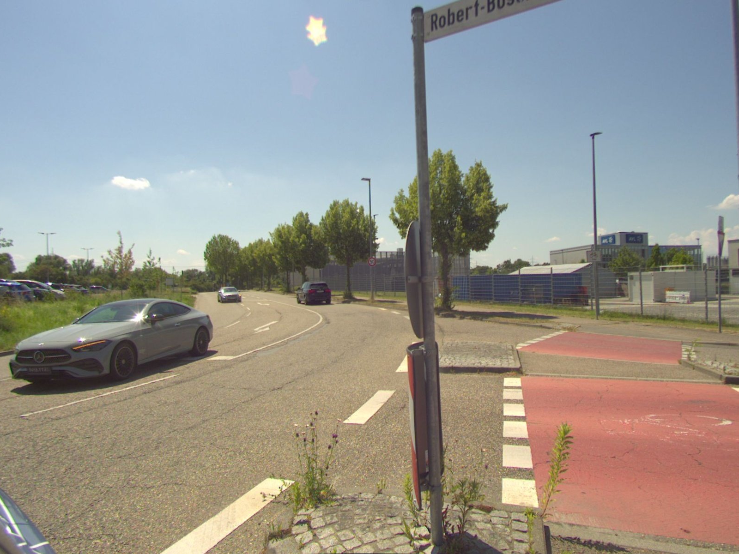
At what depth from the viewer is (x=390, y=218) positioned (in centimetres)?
2311

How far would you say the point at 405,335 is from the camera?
548 inches

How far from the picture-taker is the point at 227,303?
141 feet

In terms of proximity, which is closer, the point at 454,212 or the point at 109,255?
the point at 454,212

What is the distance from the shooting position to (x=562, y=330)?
14769 millimetres

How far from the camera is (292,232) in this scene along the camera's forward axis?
5121 centimetres

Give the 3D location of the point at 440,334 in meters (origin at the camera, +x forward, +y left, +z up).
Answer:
(14.17, -2.18, -1.71)

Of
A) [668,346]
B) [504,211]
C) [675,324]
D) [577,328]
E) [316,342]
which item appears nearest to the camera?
[668,346]

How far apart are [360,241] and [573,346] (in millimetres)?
24806

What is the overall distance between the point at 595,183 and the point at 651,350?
37.2 ft

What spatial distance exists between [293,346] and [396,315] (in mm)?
10929

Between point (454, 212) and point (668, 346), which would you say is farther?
point (454, 212)

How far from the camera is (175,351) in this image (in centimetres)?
1012

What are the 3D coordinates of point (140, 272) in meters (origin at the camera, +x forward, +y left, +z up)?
(42.63, 21.23, 0.42)

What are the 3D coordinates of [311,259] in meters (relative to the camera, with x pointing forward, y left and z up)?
(49.73, 6.26, 1.90)

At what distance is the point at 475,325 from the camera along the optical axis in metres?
16.8

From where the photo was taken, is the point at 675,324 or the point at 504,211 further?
the point at 504,211

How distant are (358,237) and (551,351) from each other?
25542 millimetres

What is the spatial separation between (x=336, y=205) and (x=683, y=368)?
29854mm

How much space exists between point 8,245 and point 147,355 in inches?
408

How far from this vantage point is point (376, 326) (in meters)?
17.5

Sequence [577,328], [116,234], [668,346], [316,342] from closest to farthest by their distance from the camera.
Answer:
[668,346] → [316,342] → [577,328] → [116,234]

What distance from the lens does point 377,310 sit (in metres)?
26.9
